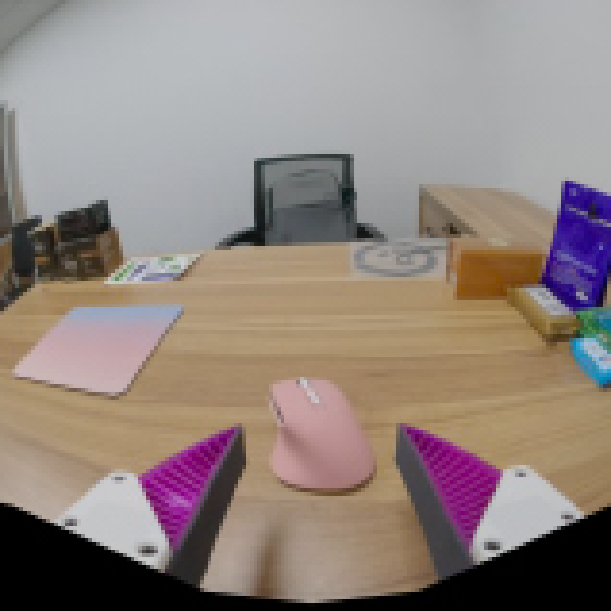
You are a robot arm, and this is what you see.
### Compare the depth of the spot at pixel (313, 566) and the spot at pixel (147, 305). Which is farther?
the spot at pixel (147, 305)

### Work out how far the spot at pixel (113, 71) is from the camera's viewpoint.
approx. 141.2 cm

### Between the spot at pixel (151, 320) and the spot at pixel (113, 71), how far is it?
approx. 198.9 cm

### Give the depth of the spot at pixel (293, 267) relative to the camera.
approx. 61.6 cm

### Can you tell me whether the spot at pixel (155, 113) or the spot at pixel (151, 320) is closer to the camera?
the spot at pixel (151, 320)

### distance camera the spot at pixel (363, 455)
approx. 23.8 cm

### Kindly provide the distance between the spot at pixel (363, 455) and the spot at pixel (155, 113).
approx. 201.4 cm

